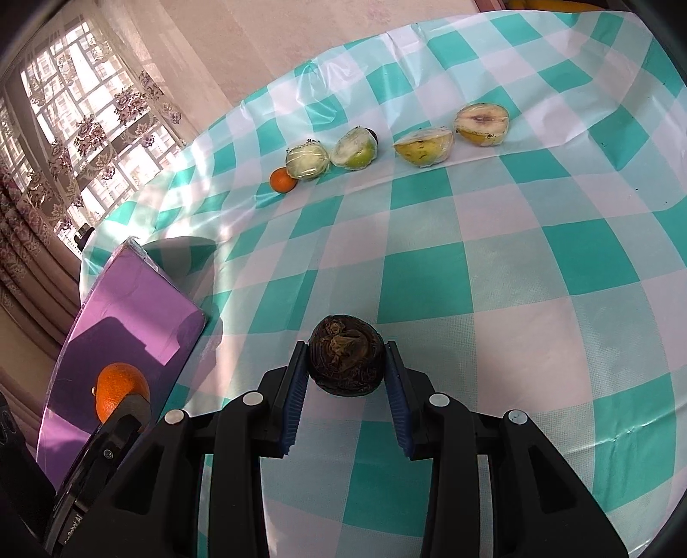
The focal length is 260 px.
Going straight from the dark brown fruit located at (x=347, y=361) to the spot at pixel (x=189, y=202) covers 46.8cm.
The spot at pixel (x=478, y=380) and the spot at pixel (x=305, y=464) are 9.7cm apart.
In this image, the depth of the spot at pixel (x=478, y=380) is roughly 10.6cm.
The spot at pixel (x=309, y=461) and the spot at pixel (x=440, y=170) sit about 25.7cm from each other.
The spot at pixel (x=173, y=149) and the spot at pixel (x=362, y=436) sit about 150.8cm from each other.
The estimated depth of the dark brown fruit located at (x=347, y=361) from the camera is 10.7cm.
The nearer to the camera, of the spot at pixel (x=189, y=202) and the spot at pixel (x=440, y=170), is the spot at pixel (x=440, y=170).
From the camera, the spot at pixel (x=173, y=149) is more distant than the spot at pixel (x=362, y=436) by 91.8cm.
